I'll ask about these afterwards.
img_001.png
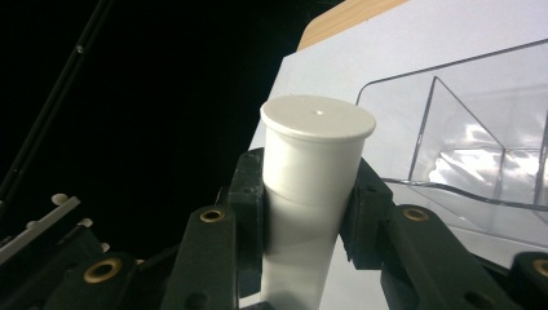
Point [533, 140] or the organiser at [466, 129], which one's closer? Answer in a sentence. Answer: Point [533, 140] is closer to the camera.
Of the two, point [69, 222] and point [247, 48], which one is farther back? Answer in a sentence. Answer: Point [247, 48] is farther.
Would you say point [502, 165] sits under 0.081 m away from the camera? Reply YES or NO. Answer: NO
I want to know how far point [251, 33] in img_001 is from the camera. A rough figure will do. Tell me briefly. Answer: About 1.17 m.
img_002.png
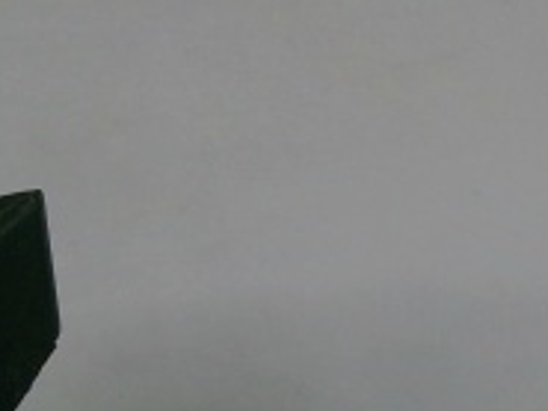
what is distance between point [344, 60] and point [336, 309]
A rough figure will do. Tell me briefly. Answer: Estimated: 0.12 m.
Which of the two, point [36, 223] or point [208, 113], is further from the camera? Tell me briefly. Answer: Looks like point [208, 113].
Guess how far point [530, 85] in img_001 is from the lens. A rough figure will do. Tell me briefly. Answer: Looks like 0.19 m.
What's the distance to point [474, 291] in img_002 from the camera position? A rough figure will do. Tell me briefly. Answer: 0.21 m.
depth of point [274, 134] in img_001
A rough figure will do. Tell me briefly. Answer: Close to 0.07 m.
